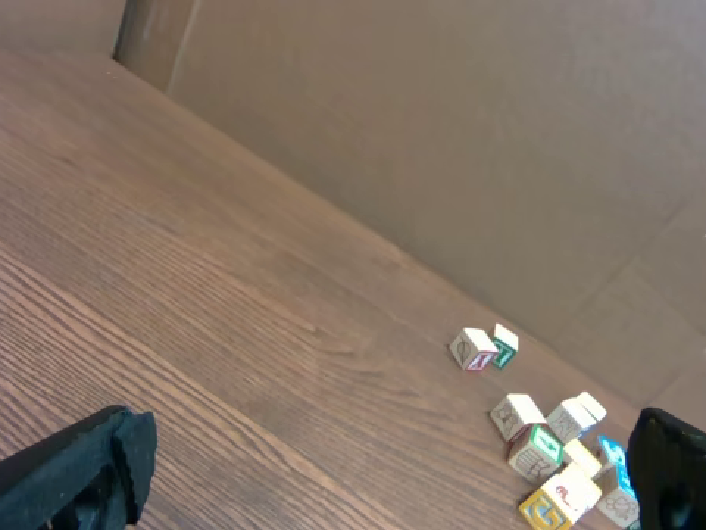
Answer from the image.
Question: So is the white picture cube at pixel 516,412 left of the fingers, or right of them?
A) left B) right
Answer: B

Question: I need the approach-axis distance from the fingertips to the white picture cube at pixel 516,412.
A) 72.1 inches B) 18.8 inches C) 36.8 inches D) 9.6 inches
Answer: D

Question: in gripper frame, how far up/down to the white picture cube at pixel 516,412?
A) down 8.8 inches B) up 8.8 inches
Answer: A

